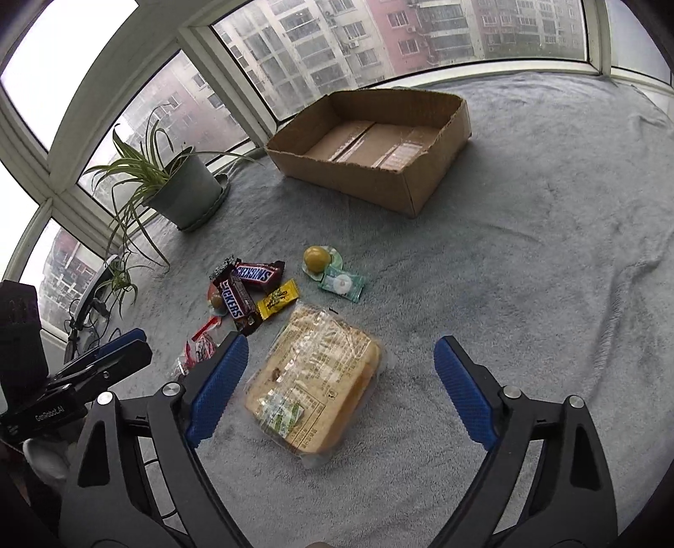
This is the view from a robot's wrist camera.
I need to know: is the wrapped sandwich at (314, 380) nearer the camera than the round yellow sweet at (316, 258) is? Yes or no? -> Yes.
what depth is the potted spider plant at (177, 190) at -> 37.2cm.
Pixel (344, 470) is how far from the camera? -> 15.7cm.
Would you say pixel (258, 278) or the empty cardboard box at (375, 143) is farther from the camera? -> The empty cardboard box at (375, 143).
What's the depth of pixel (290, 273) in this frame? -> 28.2cm.
